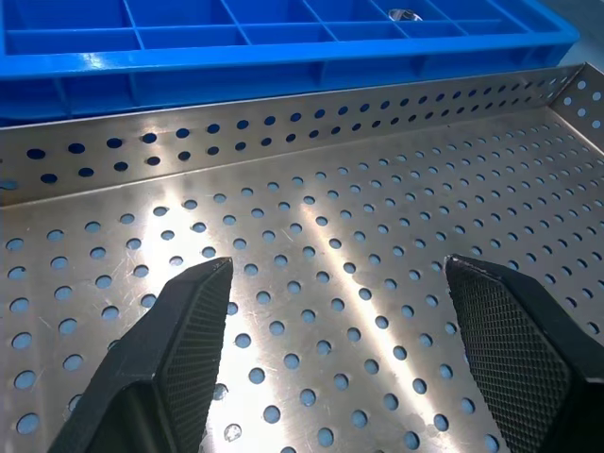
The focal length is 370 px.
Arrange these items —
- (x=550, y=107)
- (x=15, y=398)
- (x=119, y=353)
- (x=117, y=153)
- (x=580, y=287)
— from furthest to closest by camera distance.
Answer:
(x=550, y=107)
(x=580, y=287)
(x=117, y=153)
(x=15, y=398)
(x=119, y=353)

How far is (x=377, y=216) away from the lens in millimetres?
224

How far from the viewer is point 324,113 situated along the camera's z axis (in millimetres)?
225

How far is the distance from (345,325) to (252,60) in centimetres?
13.9

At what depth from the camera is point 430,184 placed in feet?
0.823

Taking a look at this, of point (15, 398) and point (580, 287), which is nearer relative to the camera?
point (15, 398)

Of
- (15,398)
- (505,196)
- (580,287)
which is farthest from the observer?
(505,196)

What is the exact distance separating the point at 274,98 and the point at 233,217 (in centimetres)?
6.8

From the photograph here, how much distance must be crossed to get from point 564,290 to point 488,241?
4.9 centimetres

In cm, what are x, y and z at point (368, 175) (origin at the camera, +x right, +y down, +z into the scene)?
(4.6, -3.3, 24.4)

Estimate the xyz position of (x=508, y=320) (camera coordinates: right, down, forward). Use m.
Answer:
(0.042, 0.019, 0.074)

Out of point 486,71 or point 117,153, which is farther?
point 486,71

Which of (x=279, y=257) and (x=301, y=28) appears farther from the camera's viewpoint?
(x=301, y=28)

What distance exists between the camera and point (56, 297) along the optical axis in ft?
0.526

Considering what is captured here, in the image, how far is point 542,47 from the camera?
29.0cm

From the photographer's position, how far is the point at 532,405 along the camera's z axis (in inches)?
2.63

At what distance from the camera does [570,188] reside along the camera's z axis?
27.7 cm

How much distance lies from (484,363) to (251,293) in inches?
4.52

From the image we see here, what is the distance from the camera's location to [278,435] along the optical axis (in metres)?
0.144

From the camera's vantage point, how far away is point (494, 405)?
7.8 centimetres

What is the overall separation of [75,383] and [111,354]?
4.07 inches

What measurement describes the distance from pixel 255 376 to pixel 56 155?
0.136 m

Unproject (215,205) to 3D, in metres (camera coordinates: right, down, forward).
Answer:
(-0.045, -0.011, 0.206)
